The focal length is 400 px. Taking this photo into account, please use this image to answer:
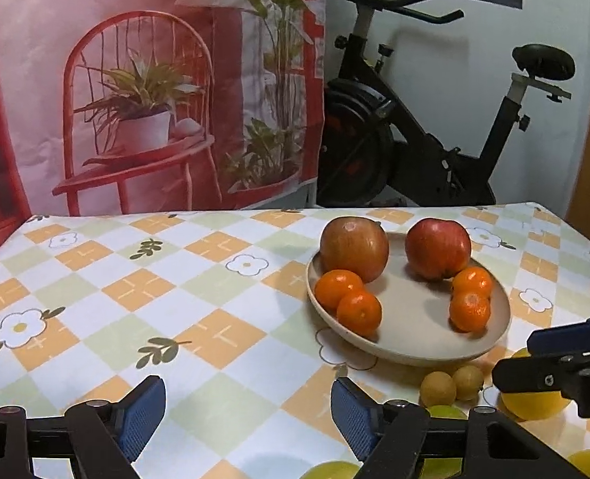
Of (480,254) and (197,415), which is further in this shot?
(480,254)

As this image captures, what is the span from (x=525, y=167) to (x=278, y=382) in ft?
4.738

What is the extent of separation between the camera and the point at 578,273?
435 mm

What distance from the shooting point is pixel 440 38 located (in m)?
1.344

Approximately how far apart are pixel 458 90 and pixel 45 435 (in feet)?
5.286

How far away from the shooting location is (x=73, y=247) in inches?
16.93

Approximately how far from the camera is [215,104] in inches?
39.03

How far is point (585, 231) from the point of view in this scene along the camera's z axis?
786mm

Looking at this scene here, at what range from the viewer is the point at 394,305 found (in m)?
0.355

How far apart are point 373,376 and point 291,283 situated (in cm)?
13.3

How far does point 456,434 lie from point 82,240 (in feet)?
1.550

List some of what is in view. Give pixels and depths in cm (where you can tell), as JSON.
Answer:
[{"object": "exercise bike", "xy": [449, 172]}, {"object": "beige plate", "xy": [414, 341], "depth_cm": 31.3}, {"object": "table", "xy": [158, 304], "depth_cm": 34.5}, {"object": "yellow fruit", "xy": [537, 405], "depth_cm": 22.2}]

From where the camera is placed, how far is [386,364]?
29.5cm

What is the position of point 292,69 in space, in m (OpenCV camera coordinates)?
(0.004, -0.539, 1.182)

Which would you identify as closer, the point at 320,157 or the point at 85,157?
the point at 85,157

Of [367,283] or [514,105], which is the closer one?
[367,283]

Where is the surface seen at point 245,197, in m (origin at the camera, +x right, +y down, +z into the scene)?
(-0.149, -0.127, 1.199)

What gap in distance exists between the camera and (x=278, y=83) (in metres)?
1.159
